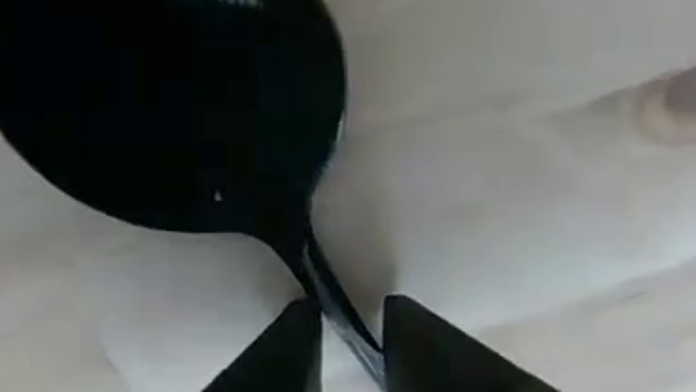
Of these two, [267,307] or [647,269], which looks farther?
[647,269]

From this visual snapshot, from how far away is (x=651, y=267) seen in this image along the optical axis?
4.74 inches

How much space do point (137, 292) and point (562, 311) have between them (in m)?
0.079

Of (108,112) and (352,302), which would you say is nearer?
(108,112)

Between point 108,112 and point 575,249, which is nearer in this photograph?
point 108,112

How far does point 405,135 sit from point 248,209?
0.082 feet

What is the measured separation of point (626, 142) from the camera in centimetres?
10.2

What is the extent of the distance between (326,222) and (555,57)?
4.0cm

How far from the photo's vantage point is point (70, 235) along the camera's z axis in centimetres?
8.3

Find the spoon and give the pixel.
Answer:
(146, 74)

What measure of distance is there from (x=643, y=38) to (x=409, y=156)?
0.121 ft

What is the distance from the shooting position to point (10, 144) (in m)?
0.074

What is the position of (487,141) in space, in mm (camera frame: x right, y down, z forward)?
(20, -8, 94)

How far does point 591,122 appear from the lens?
0.097 m

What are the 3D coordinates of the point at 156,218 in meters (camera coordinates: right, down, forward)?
(-0.027, 0.003, 0.085)

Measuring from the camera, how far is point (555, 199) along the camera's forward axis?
104 mm

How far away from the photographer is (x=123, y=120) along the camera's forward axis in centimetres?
7.7

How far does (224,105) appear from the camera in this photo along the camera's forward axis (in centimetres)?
8.0
